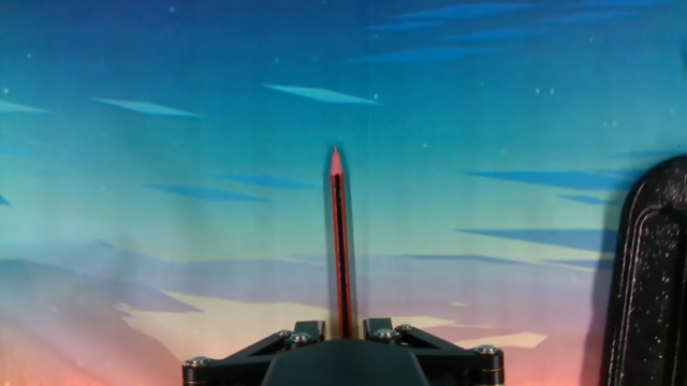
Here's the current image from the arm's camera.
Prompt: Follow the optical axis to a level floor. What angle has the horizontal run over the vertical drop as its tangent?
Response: 1°

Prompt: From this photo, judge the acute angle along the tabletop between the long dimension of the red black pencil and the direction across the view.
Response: 87°

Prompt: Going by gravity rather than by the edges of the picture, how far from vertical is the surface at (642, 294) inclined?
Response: 87°

